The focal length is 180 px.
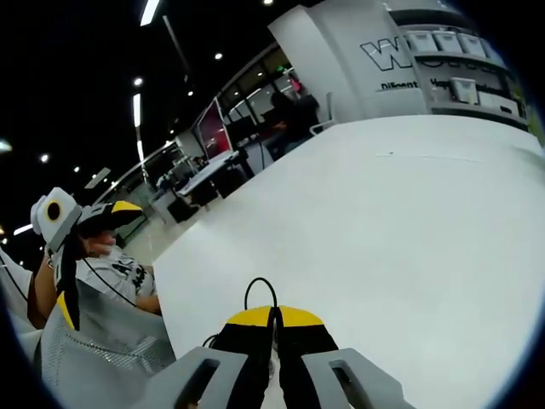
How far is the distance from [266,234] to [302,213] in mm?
76

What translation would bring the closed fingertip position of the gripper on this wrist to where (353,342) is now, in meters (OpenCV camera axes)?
(0.065, 0.048, -0.006)

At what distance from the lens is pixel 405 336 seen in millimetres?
97

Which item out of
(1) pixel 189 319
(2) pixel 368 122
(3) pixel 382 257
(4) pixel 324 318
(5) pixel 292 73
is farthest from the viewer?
(5) pixel 292 73

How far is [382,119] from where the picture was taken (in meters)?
0.72

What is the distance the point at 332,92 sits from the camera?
5.787 ft

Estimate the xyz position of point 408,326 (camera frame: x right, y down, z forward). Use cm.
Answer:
(11.6, 9.5, 10.3)

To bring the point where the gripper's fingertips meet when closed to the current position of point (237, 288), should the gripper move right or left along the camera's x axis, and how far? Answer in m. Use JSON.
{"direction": "left", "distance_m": 0.058}

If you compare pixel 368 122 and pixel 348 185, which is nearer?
pixel 348 185

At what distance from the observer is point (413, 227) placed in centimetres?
18.3

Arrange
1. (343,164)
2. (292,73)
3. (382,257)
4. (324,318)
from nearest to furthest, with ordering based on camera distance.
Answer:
1. (324,318)
2. (382,257)
3. (343,164)
4. (292,73)

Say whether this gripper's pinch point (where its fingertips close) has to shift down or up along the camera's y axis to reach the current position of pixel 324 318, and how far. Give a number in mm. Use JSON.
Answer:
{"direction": "down", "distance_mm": 37}

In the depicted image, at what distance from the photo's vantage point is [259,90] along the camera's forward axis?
9.706 feet

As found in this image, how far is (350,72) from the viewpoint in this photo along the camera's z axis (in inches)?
58.64

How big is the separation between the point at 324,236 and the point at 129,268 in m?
0.70

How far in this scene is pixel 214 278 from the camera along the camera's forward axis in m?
0.28

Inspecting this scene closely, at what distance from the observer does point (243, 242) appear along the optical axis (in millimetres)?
336

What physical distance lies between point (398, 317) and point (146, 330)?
1.132ft

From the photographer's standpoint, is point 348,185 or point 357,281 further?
point 348,185

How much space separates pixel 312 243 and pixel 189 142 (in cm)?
505.0

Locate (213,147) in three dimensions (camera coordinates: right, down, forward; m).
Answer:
(-0.282, -0.319, 0.750)

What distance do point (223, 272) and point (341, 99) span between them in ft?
7.61

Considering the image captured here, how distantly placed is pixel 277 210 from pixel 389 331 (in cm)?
30.7

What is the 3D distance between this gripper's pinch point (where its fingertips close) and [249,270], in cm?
14.4

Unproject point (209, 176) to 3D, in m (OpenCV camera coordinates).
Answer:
(-0.232, -0.145, 0.603)

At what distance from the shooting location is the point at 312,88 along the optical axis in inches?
73.64

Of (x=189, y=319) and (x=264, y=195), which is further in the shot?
(x=264, y=195)
